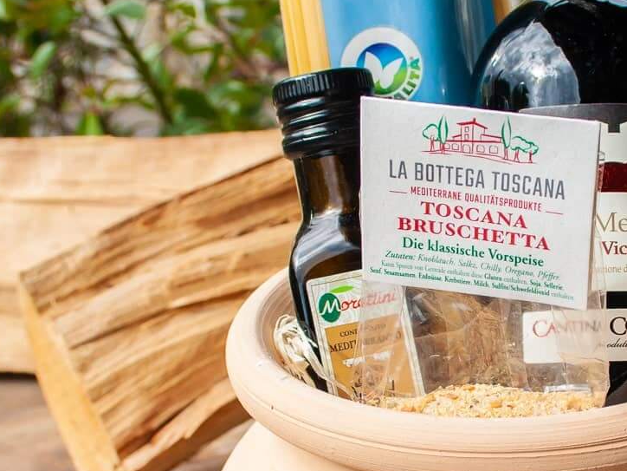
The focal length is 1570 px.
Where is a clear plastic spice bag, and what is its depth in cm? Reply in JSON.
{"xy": [482, 356], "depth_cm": 53.0}
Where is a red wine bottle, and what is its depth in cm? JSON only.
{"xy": [608, 72], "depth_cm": 51.9}
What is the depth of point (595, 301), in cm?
49.6
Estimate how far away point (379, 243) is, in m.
0.491
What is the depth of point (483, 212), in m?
0.487
